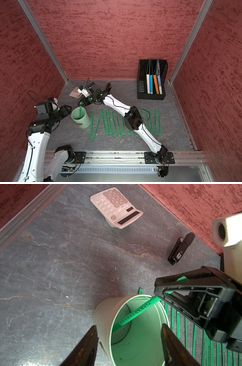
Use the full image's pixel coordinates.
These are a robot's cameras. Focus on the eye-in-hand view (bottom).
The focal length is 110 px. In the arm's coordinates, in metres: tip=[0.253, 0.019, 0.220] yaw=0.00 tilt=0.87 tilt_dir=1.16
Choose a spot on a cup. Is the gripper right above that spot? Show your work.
Cup: at (102, 331)
Going straight down, the gripper lands at: (110, 321)
Error right in the picture ≈ -0.003 m
Error up in the picture ≈ -0.017 m
Picture right, in the arm's axes = (cos(yaw), sin(yaw)) = (cos(0.00), sin(0.00)) = (1.000, 0.000)
Picture up, in the arm's axes = (-sin(yaw), cos(yaw)) = (0.000, 1.000)
Move = error right · picture right + error up · picture up = -0.003 · (1.000, 0.000) + (-0.017) · (0.000, 1.000) = (-0.003, -0.017) m
New position = tip + move = (0.253, 0.019) + (-0.003, -0.017) = (0.250, 0.002) m
Distance to move = √((-0.003)² + (-0.017)²) = 0.017 m
Lined up (within 0.02 m)? 0.017 < 0.02, so yes
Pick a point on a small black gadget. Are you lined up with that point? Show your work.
Small black gadget: at (181, 249)
Going straight down, the gripper lands at: (110, 321)
Error right in the picture ≈ 0.298 m
Error up in the picture ≈ 0.212 m
Picture right, in the arm's axes = (cos(yaw), sin(yaw)) = (cos(0.00), sin(0.00)) = (1.000, 0.000)
Picture up, in the arm's axes = (-sin(yaw), cos(yaw)) = (0.000, 1.000)
Move = error right · picture right + error up · picture up = 0.298 · (1.000, 0.000) + 0.212 · (0.000, 1.000) = (0.298, 0.212) m
New position = tip + move = (0.253, 0.019) + (0.298, 0.212) = (0.551, 0.231) m
Distance to move = √(0.298² + 0.212²) = 0.366 m
Lined up (within 0.02 m)? 0.366 ≥ 0.02, so no
